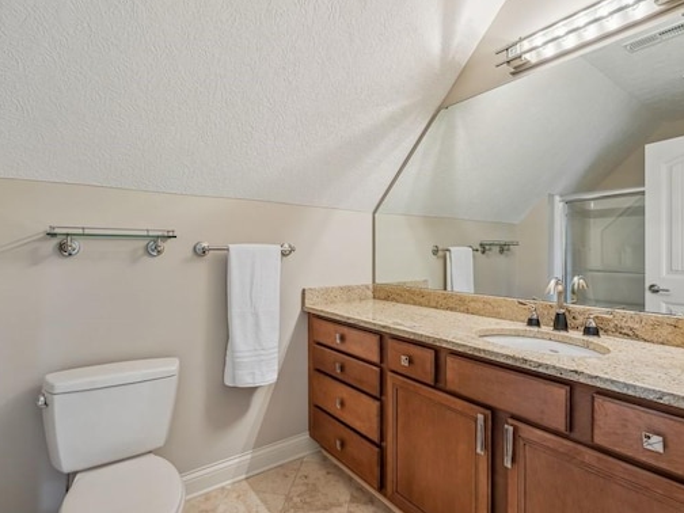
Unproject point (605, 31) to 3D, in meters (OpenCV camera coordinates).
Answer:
(1.00, -0.86, 1.45)

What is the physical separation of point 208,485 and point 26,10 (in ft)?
6.59

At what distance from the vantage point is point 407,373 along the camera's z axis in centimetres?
151

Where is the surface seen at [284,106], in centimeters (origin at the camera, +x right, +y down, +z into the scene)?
(-25, -64, 156)

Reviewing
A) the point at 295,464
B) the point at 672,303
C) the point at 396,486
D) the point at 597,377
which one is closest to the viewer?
the point at 597,377

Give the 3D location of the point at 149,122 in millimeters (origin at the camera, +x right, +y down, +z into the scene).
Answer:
(-744, -518, 1406)

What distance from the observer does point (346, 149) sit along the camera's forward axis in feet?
6.27

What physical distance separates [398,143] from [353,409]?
139 cm

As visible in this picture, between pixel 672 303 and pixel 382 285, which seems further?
pixel 382 285

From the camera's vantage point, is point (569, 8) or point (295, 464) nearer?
point (569, 8)

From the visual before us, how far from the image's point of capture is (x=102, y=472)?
1.32m

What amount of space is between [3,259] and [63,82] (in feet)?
2.32

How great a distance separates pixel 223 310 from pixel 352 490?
1091 millimetres

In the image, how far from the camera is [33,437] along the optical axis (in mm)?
1431

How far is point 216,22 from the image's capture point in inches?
48.2

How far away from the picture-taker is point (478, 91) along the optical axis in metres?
1.87

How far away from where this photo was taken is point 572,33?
1.51 meters

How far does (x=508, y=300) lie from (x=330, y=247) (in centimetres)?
99

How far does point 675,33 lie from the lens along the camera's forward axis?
1.31 m

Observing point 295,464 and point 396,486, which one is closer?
point 396,486

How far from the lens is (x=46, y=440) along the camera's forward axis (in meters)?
1.35

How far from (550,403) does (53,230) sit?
1831mm

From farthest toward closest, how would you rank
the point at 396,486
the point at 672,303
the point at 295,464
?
the point at 295,464 > the point at 396,486 > the point at 672,303
